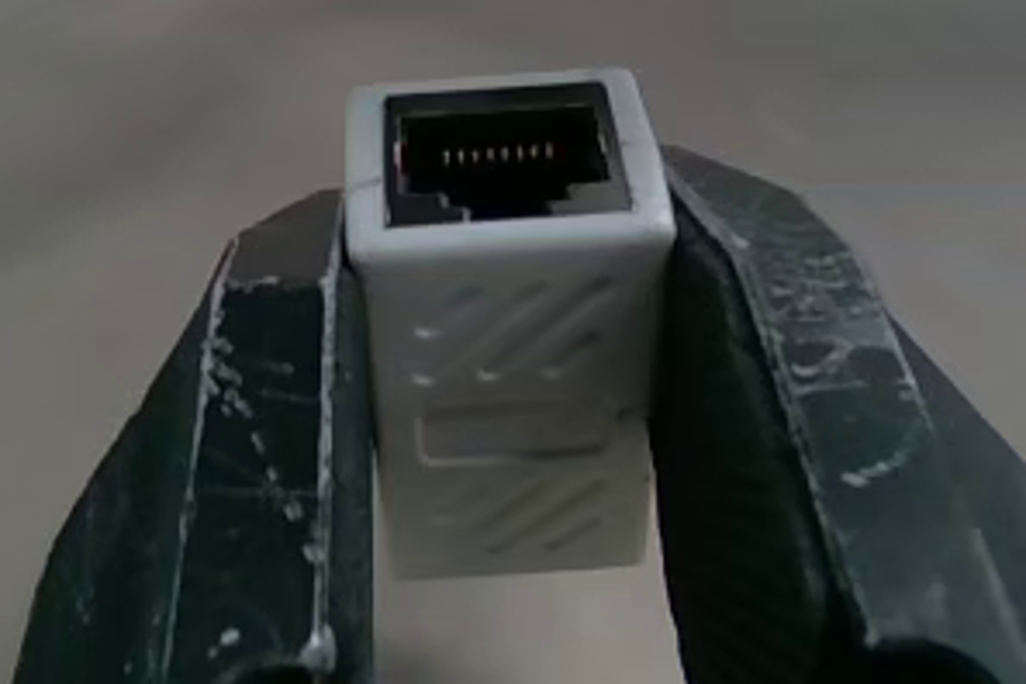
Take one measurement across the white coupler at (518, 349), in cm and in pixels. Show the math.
True size ~ 3.5 cm
Opposite edges: (500, 80), (533, 570)
Apparent size = sqrt((533 - 500)**2 + (570 - 80)**2) = 491 px
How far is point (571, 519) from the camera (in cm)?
9.6
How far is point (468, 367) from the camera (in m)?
0.088
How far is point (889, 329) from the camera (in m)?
0.071
